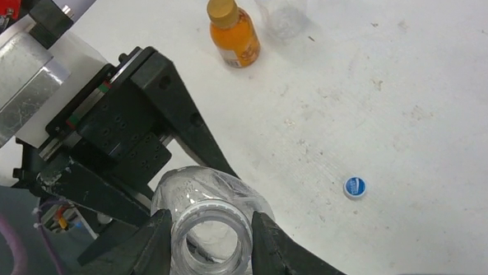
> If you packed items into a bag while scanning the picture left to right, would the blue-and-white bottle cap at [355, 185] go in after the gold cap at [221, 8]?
Yes.
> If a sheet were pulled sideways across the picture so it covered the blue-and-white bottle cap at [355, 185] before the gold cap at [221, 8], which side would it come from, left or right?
Right.
